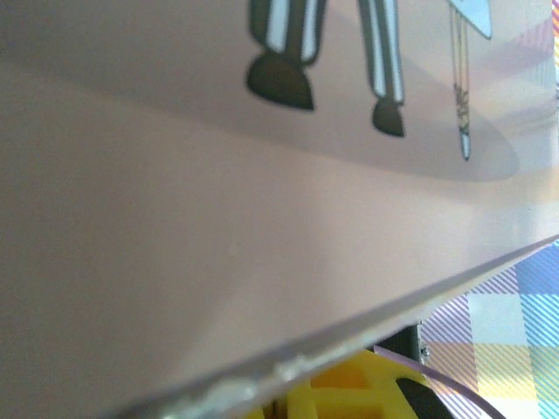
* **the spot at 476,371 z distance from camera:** 598 mm.
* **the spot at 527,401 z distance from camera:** 569 mm.
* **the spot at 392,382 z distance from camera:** 60 mm.
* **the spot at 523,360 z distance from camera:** 586 mm.
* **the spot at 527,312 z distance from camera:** 606 mm.
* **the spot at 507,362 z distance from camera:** 591 mm.
